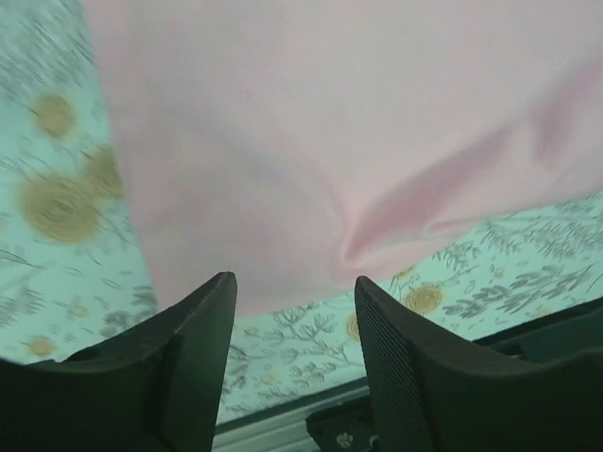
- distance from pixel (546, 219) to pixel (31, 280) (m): 0.336
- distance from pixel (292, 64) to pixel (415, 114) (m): 0.071
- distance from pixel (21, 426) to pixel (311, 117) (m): 0.190
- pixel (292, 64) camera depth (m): 0.196
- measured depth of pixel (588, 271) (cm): 28.8
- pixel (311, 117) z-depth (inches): 8.3
